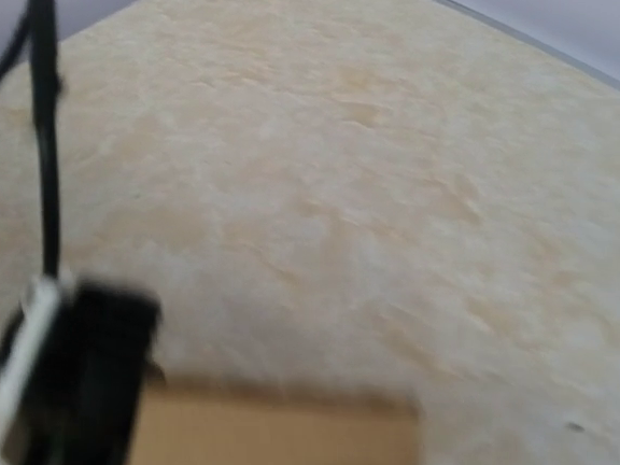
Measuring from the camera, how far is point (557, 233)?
14.36 inches

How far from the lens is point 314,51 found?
50.4 centimetres

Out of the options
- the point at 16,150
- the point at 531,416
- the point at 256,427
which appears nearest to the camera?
the point at 256,427

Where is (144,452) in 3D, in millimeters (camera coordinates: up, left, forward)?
(-42, 31, 97)

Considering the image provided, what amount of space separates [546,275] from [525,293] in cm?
2.2

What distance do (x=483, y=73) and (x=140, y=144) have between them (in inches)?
12.07

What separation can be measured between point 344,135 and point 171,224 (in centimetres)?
15.3

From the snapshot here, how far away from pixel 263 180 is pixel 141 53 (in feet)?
0.742

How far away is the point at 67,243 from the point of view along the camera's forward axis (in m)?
0.382

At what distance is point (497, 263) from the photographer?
1.158ft

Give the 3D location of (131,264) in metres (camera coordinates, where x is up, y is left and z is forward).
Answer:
(-0.022, 0.123, 0.368)

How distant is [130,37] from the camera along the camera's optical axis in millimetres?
543

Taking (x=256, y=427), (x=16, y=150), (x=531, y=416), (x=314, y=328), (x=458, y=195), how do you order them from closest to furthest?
(x=256, y=427) → (x=531, y=416) → (x=314, y=328) → (x=458, y=195) → (x=16, y=150)

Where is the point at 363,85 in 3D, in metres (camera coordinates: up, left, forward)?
(0.128, -0.046, 0.468)

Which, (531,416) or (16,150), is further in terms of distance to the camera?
(16,150)

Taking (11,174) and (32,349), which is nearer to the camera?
(32,349)

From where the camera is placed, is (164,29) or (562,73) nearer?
(562,73)

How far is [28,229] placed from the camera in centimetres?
39.1

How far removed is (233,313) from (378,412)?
247 millimetres

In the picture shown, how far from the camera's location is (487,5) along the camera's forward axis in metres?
0.553

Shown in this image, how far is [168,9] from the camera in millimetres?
573

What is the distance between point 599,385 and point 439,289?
0.114 m

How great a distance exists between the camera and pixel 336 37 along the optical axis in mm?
517
